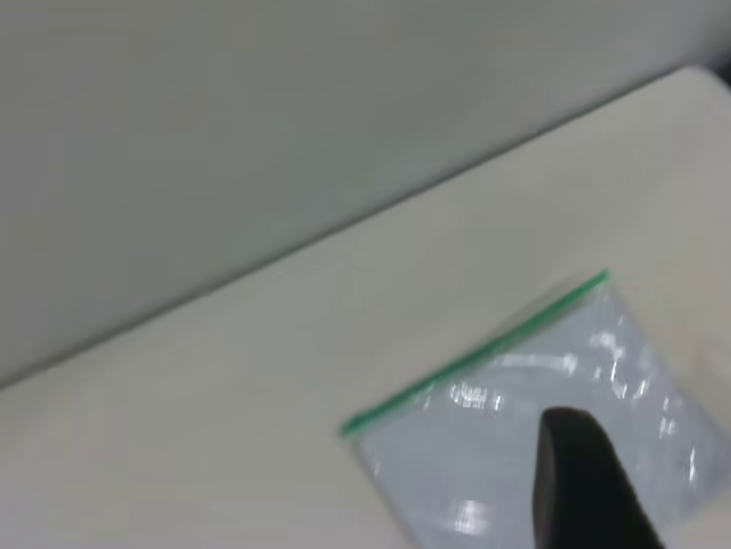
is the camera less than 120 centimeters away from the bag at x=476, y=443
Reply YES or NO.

YES

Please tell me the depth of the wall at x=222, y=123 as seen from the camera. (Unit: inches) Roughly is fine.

24 inches

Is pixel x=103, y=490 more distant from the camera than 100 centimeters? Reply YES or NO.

NO

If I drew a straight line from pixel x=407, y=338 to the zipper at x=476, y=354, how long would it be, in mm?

72 millimeters

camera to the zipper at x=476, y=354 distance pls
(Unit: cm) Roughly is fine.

79 centimeters

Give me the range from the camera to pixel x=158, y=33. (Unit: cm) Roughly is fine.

50 centimeters

